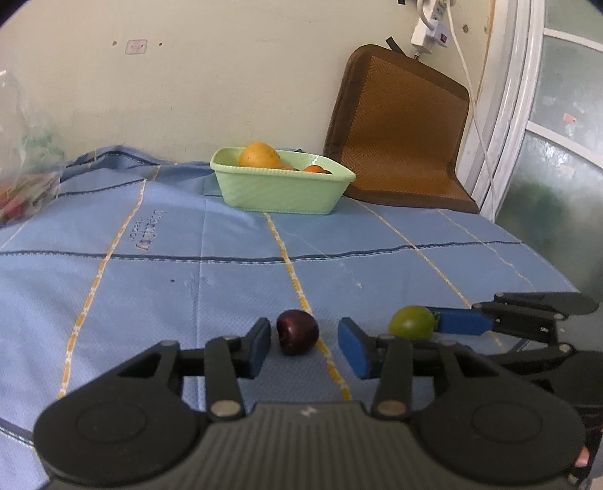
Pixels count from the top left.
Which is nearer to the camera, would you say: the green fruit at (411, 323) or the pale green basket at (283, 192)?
The green fruit
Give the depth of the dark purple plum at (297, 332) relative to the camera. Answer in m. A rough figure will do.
0.15 m
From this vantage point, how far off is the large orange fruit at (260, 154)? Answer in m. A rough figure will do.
0.37 m
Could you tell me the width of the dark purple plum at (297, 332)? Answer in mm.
23 mm
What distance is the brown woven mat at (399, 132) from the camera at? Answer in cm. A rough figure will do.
51 cm
